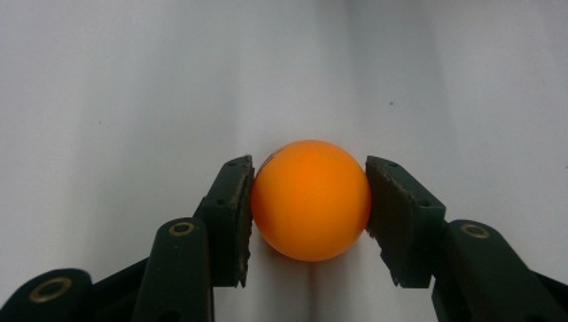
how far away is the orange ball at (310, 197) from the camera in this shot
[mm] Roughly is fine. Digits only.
73
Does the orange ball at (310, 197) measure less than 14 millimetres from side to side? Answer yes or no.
no
